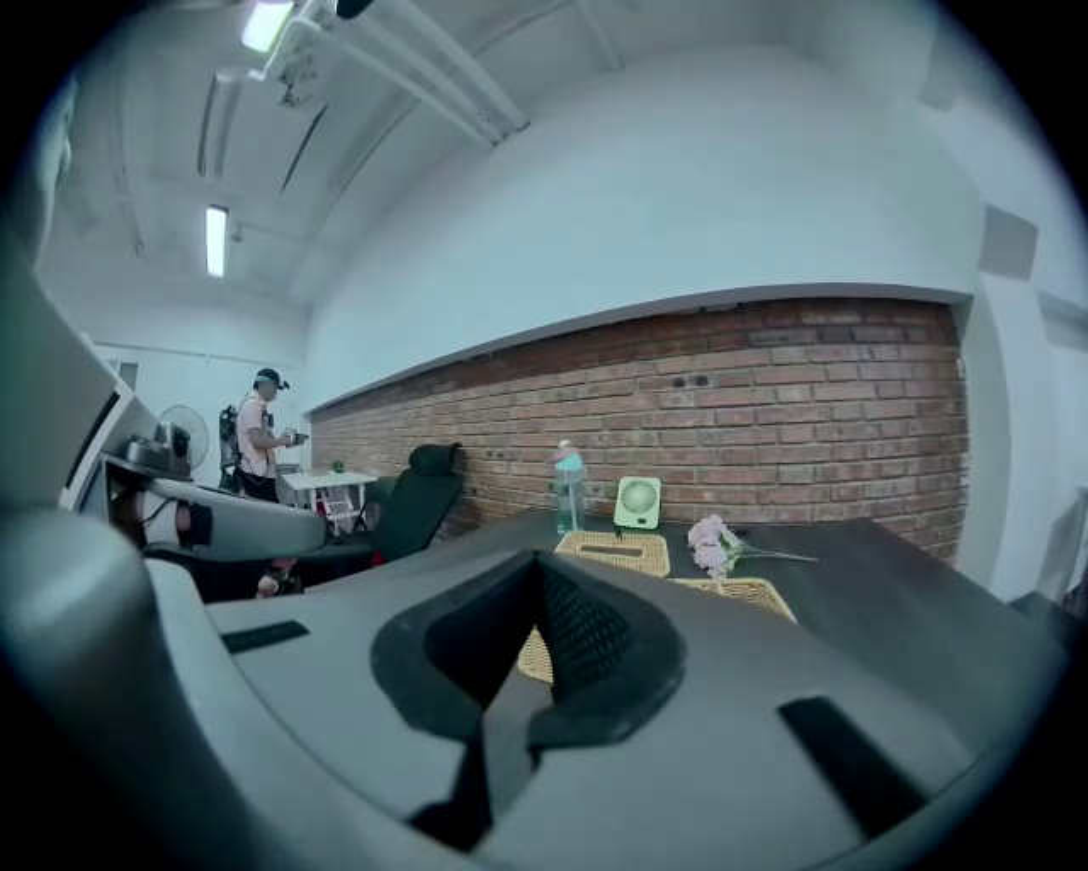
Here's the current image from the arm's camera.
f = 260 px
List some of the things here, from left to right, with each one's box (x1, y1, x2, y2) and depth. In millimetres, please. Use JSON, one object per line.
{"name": "white table", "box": [280, 471, 376, 534], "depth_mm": 1604}
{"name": "black office chair", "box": [292, 442, 462, 587], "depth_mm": 1091}
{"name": "clear water bottle", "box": [554, 441, 585, 534], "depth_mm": 715}
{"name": "green square fan", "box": [614, 476, 661, 529], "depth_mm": 768}
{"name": "pink flower bouquet", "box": [687, 515, 816, 580], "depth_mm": 430}

